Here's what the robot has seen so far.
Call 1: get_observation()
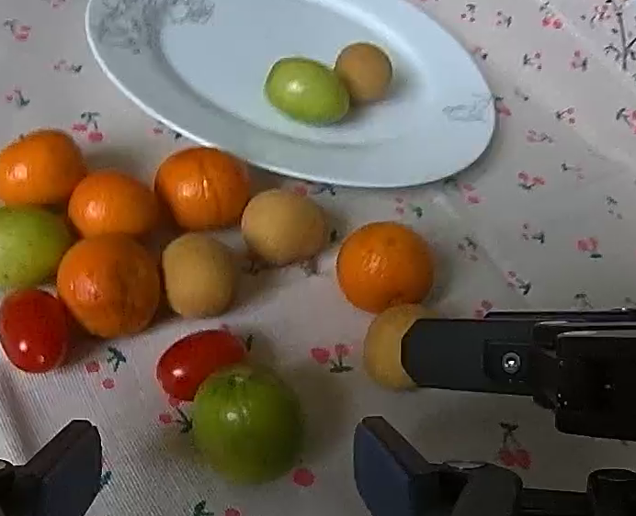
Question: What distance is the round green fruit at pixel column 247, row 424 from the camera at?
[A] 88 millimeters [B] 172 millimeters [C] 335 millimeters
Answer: B

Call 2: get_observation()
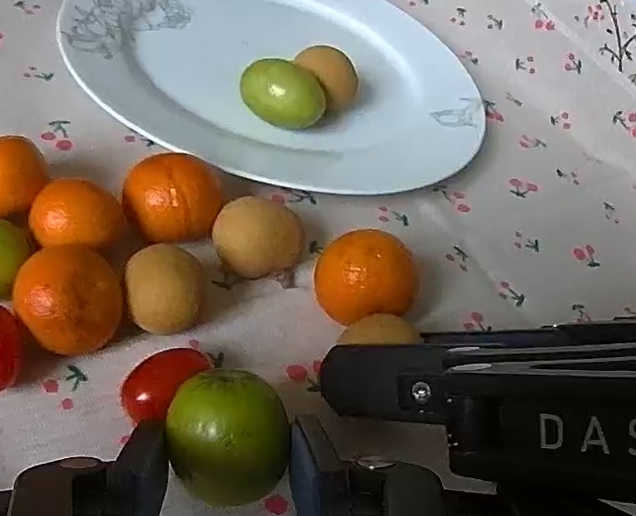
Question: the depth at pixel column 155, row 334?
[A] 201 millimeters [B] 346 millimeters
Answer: A

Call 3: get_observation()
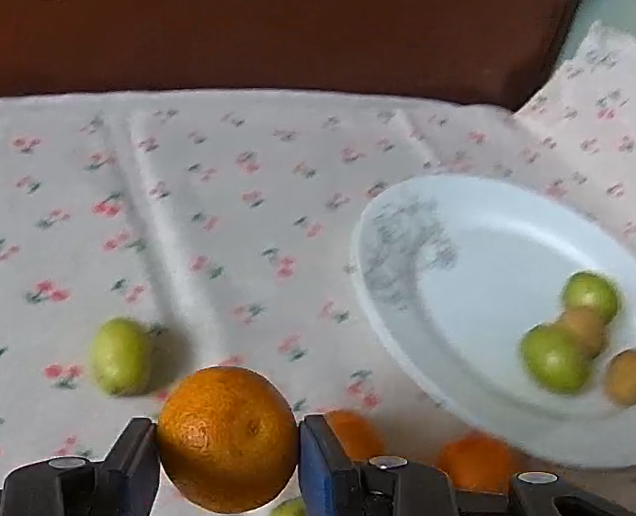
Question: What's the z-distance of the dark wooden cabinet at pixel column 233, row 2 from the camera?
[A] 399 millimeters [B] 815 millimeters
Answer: A

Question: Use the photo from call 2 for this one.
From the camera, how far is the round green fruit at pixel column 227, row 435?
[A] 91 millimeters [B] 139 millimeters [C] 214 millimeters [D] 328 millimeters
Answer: B

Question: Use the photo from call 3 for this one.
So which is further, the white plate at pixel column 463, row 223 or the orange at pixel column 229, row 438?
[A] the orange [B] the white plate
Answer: B

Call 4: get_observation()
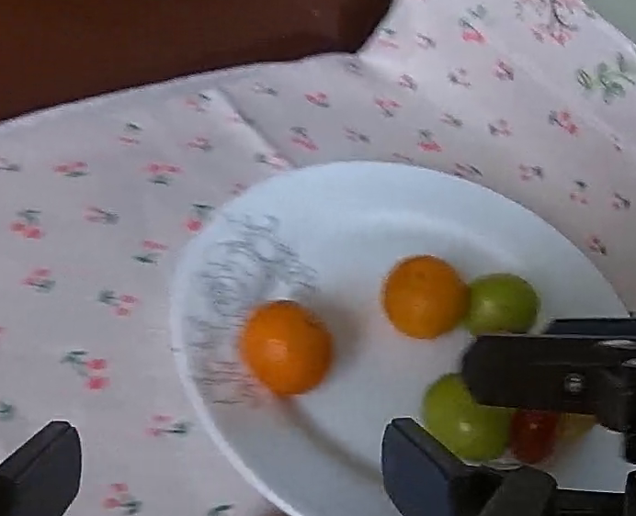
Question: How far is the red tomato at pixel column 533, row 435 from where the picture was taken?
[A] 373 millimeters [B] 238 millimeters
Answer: B

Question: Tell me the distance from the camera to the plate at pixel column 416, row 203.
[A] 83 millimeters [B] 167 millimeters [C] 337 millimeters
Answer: C

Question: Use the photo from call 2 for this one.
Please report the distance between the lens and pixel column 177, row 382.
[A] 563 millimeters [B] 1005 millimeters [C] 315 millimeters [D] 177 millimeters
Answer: D

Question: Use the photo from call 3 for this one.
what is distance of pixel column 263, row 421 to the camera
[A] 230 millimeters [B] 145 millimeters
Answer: B

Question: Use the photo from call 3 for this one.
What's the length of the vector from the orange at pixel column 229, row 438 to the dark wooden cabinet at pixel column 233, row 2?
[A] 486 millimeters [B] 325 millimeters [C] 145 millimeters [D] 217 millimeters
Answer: B

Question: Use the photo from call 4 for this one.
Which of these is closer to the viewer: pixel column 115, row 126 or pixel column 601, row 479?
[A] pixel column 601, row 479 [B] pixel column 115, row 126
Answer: A

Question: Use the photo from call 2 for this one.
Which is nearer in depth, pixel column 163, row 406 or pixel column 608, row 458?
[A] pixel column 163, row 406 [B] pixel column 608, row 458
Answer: B

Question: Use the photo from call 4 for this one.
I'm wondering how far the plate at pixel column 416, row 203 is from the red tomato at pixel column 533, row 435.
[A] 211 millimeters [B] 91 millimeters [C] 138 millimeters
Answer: C

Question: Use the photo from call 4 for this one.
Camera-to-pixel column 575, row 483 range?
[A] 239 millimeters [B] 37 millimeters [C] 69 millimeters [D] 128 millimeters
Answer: A

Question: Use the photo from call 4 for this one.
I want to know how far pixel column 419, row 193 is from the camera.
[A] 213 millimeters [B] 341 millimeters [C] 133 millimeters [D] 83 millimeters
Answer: B

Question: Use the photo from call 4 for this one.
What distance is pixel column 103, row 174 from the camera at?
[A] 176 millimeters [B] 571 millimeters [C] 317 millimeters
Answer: C

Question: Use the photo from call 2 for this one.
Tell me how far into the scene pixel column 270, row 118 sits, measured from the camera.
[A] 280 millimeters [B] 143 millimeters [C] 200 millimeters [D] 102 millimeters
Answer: A

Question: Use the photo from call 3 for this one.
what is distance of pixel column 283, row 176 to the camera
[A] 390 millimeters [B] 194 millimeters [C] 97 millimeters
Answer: A

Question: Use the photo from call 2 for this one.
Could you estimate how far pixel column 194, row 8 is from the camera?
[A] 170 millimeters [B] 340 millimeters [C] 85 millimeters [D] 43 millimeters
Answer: B

